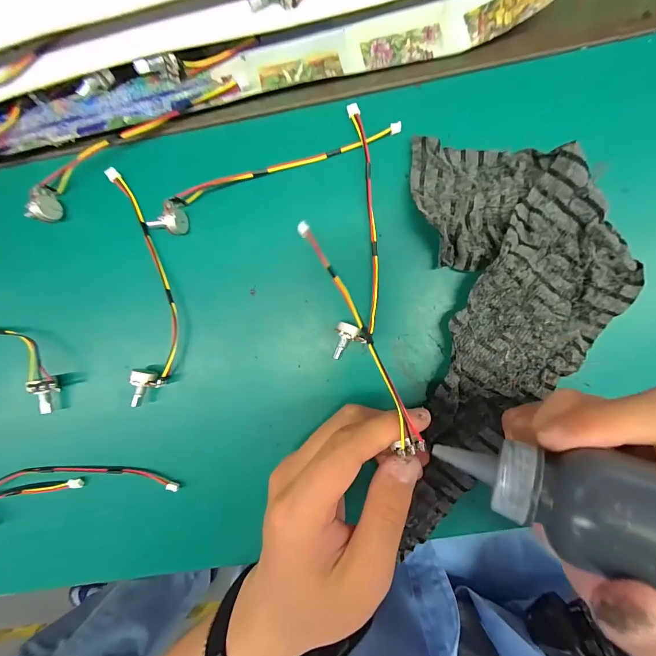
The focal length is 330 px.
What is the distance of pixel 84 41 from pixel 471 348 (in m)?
0.308

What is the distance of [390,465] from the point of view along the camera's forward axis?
0.160m

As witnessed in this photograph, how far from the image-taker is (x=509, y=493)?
0.409 ft

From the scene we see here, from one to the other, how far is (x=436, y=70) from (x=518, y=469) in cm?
24.0

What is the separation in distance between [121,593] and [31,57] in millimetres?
1003

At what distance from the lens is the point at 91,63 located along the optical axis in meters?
0.211

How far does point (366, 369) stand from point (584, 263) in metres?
0.150

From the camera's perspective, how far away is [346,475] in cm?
15.4

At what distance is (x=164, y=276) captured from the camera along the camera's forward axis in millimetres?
226

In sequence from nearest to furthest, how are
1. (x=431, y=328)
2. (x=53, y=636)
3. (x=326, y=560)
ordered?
(x=326, y=560)
(x=431, y=328)
(x=53, y=636)

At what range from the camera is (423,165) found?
21.2 centimetres

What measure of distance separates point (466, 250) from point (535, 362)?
0.086 meters

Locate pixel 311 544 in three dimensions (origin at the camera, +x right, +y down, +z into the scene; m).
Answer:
(-0.007, 0.099, 0.152)

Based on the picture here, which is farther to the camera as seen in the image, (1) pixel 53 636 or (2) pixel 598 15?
(1) pixel 53 636

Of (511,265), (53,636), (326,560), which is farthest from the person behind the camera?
(53,636)

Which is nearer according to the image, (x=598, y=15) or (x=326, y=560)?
(x=326, y=560)

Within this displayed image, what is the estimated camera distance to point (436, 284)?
0.225 m

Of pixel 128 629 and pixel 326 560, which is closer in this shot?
pixel 326 560

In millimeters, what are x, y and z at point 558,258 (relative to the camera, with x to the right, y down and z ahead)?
(145, -43, 206)

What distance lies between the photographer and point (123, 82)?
0.226m

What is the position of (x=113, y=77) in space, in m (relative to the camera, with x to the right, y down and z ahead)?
(-0.140, -0.165, 0.219)

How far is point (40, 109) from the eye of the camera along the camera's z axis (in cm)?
22.7

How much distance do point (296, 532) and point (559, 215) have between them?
9.18 inches
